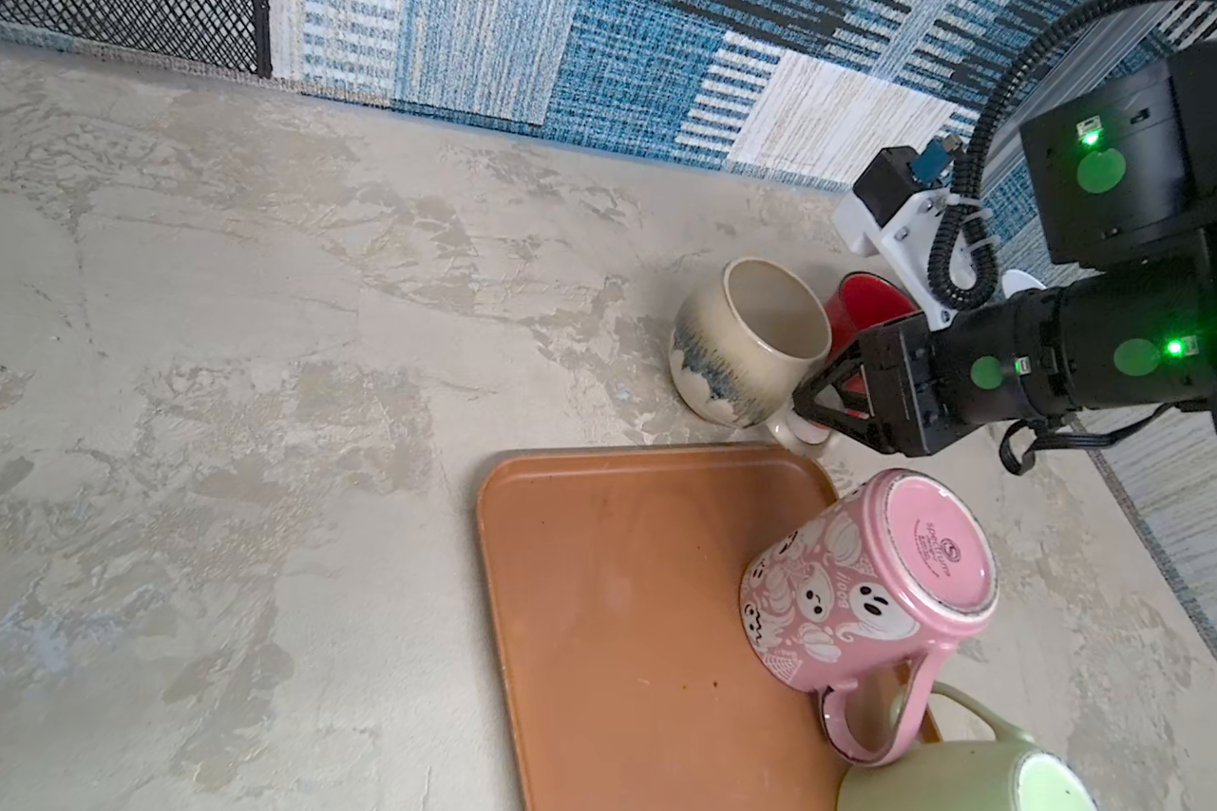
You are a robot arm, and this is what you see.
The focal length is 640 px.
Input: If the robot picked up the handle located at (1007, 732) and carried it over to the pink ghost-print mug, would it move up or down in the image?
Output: Up
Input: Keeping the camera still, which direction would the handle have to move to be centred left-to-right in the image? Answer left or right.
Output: Left
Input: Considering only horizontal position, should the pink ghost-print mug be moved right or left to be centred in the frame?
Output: Left
